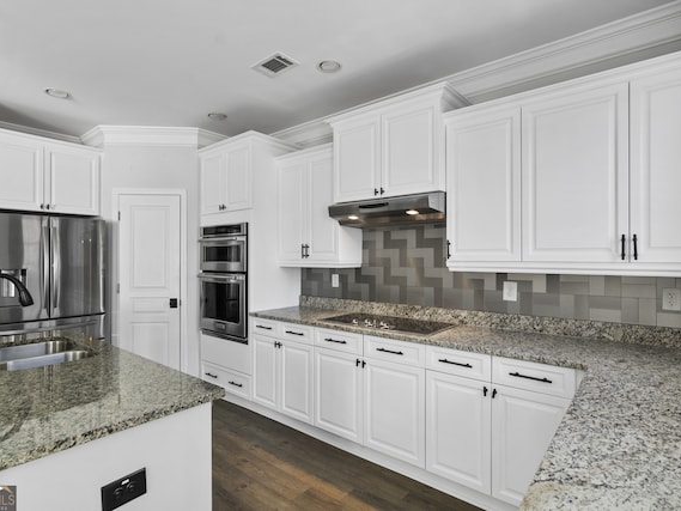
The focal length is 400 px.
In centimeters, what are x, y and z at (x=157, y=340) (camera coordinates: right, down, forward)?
(-182, 85, 390)

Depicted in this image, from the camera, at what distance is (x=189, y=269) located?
4025 mm

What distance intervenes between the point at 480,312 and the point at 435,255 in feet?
1.74

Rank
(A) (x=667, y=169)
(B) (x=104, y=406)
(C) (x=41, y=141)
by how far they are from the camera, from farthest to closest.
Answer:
(C) (x=41, y=141) > (A) (x=667, y=169) > (B) (x=104, y=406)

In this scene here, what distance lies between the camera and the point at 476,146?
2513 millimetres

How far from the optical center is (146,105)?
3.42 meters

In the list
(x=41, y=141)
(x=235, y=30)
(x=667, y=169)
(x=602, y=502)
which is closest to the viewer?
(x=602, y=502)

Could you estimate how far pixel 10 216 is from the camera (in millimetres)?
3161

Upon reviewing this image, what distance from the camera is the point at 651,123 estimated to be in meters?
2.00

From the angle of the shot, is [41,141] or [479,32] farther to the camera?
[41,141]

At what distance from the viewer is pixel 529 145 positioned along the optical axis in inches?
91.8

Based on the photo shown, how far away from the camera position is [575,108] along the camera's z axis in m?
2.20

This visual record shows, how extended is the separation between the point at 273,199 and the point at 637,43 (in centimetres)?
275

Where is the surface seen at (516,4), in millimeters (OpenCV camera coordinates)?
(923, -1324, 2153)

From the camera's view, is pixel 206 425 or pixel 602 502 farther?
pixel 206 425

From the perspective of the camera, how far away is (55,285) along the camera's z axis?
3.38 m

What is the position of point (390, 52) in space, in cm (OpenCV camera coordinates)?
(32, -132, 262)

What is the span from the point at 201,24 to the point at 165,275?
2469mm

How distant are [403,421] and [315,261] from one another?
4.89 feet

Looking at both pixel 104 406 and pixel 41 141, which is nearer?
pixel 104 406

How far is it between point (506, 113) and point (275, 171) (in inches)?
80.5

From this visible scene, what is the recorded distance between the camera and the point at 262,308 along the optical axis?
11.7 ft

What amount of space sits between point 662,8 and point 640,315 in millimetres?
1631
